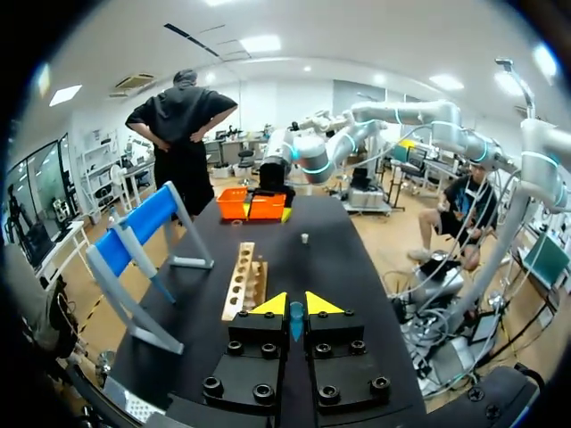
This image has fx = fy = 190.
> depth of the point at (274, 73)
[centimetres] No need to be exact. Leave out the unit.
372
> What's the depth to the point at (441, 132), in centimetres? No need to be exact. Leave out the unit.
45
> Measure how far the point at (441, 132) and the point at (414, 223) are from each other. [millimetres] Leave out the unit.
2248
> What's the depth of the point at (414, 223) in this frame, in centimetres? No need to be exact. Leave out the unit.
233
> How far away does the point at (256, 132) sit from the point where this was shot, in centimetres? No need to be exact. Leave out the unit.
414
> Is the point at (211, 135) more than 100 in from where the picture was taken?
yes
